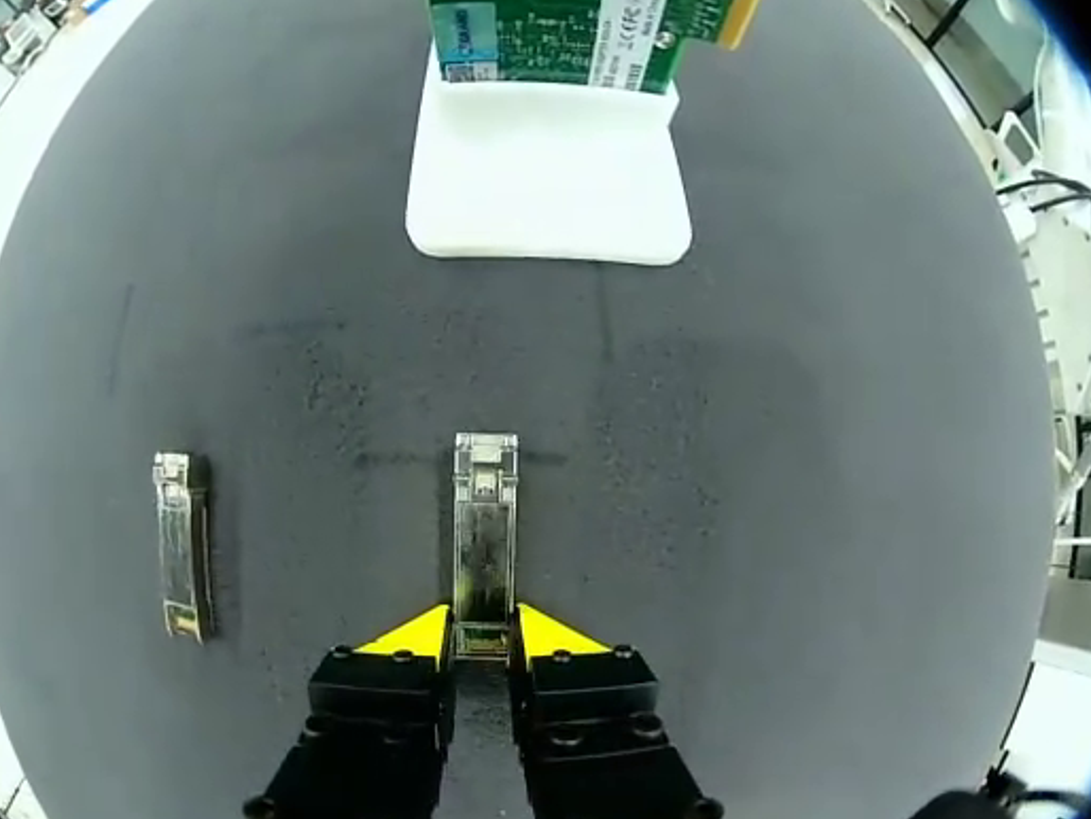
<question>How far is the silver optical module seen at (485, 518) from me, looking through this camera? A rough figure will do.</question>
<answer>11cm</answer>
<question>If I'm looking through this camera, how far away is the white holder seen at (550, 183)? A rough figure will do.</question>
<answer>11cm</answer>
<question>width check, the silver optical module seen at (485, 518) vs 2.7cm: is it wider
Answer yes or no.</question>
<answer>no</answer>
